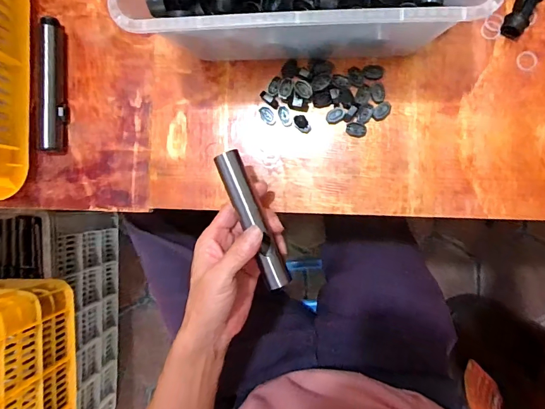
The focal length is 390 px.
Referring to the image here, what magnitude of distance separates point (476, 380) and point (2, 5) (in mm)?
926

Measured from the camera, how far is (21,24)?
0.463m

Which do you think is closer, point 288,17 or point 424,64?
point 288,17

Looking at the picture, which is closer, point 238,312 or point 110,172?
point 238,312

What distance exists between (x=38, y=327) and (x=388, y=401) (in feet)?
2.015

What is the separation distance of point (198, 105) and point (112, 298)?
0.835m

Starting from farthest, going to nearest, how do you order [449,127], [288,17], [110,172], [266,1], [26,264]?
[26,264] → [110,172] → [449,127] → [266,1] → [288,17]

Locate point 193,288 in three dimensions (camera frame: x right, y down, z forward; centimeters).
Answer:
(-7.6, 8.1, 38.2)

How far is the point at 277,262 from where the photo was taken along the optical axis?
1.275 feet

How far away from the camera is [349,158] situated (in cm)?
42.8

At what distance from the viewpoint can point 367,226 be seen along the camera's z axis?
2.102ft

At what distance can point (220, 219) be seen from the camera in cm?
40.4

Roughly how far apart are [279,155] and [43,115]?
272 millimetres

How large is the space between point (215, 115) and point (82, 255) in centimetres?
68.7

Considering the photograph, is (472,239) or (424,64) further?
(472,239)

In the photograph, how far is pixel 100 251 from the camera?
1.058 meters

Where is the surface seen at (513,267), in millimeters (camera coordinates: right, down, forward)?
(610, 160, 1000)

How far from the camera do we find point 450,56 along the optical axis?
416 millimetres

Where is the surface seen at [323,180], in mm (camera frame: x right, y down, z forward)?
(56, -27, 436)

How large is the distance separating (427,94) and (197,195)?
276 mm

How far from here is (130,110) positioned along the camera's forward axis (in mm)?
458

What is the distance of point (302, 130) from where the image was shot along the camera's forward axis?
434 millimetres

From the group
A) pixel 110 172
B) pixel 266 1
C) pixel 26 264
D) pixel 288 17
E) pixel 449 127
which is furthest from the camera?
pixel 26 264
